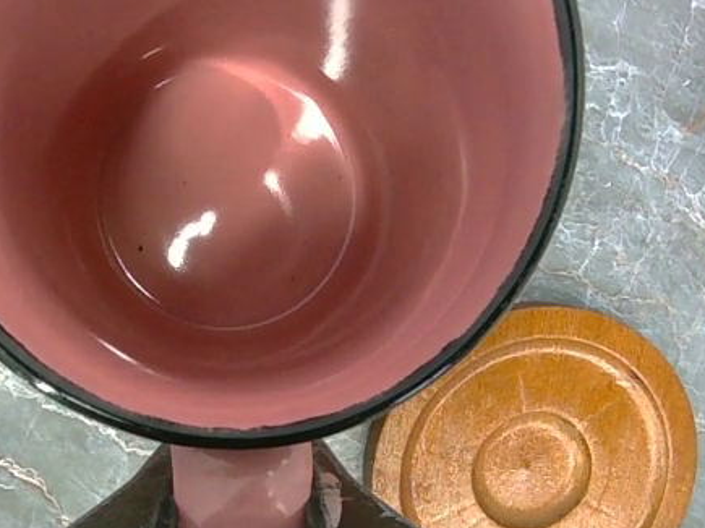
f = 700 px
**How far is the pink mug displaced sideways from the gripper fingers? [centimetres] Count left as positive.**
0.2

**How far is the orange-brown coaster at (538, 454) displaced sideways from the gripper fingers? [centimetres] Count left as positive.**
-9.6

